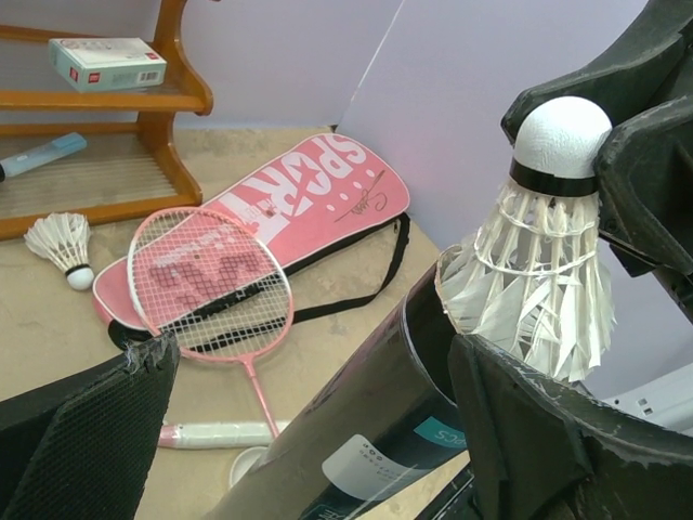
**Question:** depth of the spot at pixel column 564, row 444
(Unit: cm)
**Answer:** 8

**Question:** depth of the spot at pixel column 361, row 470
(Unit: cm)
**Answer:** 22

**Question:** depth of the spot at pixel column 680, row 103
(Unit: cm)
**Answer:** 13

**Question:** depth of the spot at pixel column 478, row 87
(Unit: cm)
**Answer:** 87

